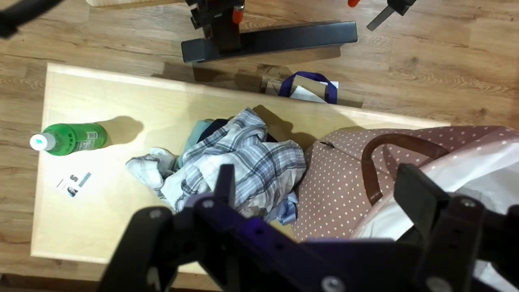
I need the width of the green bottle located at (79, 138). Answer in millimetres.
65 mm

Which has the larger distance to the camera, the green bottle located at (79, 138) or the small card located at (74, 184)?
the small card

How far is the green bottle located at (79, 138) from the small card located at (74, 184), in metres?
0.203 m

